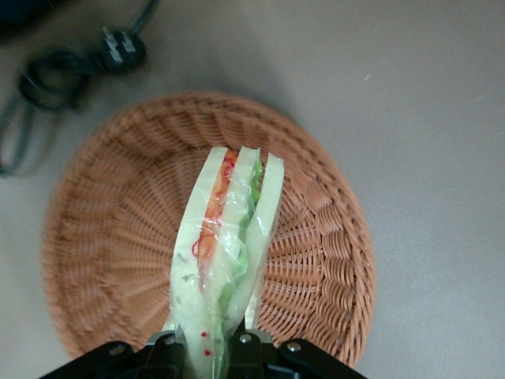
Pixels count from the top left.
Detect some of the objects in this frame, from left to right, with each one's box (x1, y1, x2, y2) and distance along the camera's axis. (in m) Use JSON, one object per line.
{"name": "black power plug cable", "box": [0, 0, 159, 178], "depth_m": 0.299}
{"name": "brown wicker basket", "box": [43, 92, 376, 366], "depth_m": 0.290}

